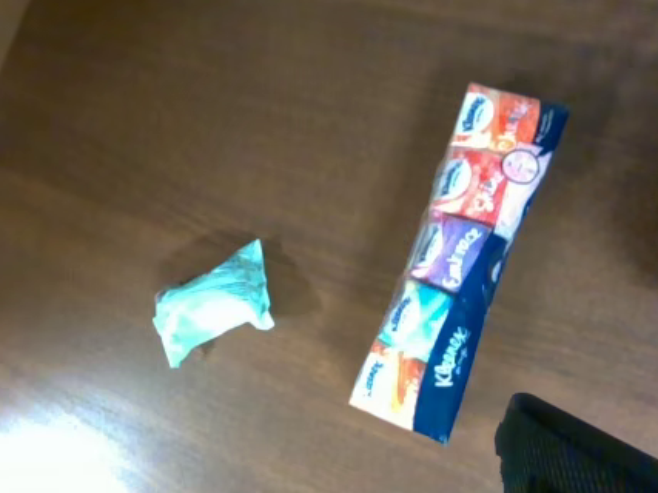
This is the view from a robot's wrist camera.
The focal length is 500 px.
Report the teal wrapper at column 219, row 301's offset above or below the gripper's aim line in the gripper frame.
15.9 centimetres down
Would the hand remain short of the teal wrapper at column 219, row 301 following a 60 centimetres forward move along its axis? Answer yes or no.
no
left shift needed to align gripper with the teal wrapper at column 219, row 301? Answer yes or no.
yes
